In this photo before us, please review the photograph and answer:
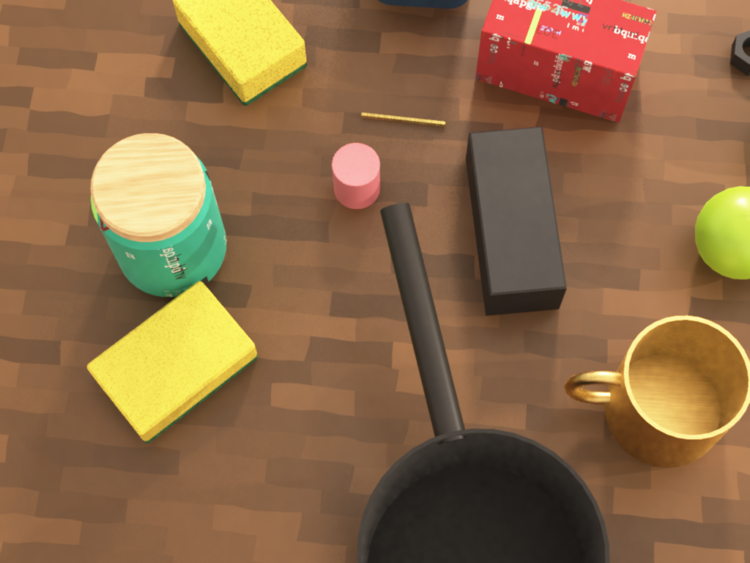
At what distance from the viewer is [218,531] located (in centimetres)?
101.2

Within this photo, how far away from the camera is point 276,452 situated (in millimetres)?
1032

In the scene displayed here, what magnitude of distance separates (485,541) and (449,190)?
28.7 cm

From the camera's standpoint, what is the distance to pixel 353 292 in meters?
1.08

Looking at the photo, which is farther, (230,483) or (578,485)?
(230,483)

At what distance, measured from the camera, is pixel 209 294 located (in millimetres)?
1044

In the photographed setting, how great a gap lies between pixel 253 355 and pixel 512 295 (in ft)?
0.67

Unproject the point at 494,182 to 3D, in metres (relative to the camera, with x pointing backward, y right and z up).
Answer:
(-1.053, 0.092, 0.077)

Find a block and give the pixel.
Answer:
(515, 221)

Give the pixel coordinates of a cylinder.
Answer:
(356, 175)

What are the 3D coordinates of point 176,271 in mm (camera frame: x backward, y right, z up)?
(-1022, -150, 7)

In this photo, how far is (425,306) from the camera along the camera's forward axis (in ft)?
3.13

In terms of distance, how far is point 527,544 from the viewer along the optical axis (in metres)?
1.00

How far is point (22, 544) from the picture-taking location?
3.311ft

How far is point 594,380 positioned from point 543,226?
0.445 ft

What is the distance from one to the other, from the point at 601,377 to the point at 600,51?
0.868ft

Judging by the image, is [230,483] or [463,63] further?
[463,63]

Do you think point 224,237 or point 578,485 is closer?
point 578,485

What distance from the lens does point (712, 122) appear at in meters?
1.13
